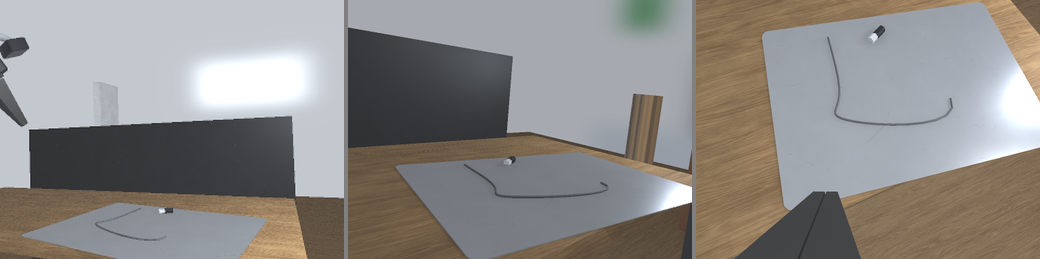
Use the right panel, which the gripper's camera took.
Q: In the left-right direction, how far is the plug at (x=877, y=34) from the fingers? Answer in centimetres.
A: 4.2 cm to the right.
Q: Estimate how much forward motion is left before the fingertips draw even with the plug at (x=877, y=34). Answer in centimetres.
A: Approx. 37.7 cm.
